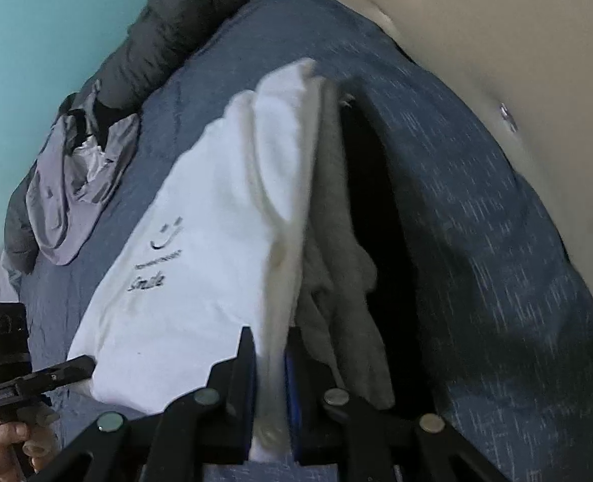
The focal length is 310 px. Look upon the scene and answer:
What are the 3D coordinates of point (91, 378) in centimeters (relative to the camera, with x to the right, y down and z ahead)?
(-14.6, 9.8, 17.1)

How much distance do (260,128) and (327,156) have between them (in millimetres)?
54

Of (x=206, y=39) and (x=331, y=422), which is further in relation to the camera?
(x=206, y=39)

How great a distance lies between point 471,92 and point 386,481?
8.95 inches

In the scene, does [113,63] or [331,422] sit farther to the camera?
[113,63]

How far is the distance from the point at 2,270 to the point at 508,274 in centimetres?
205.1

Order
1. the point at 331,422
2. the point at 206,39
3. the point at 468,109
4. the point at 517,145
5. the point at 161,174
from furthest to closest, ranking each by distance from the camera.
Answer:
1. the point at 206,39
2. the point at 161,174
3. the point at 468,109
4. the point at 517,145
5. the point at 331,422

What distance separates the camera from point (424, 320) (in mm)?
173

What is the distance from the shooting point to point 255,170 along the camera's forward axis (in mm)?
180

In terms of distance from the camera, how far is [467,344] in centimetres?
15.0

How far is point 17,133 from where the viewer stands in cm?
88.0

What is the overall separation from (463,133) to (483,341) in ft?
0.472

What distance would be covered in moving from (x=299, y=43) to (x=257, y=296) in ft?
1.309

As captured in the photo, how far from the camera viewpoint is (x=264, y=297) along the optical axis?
4.52 inches

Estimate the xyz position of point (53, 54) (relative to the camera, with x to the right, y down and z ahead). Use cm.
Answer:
(-85.0, -70.0, 70.6)

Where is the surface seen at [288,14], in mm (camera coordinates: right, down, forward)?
(-5, -385, 426)

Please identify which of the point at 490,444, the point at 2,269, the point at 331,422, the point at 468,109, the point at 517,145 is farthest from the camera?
the point at 2,269

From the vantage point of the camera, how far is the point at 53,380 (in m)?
0.156

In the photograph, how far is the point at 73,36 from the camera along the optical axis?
0.690m

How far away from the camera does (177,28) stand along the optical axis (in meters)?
0.557

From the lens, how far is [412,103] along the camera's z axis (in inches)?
9.01

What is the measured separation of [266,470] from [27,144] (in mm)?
1523

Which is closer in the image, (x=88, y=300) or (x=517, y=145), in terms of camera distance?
(x=517, y=145)
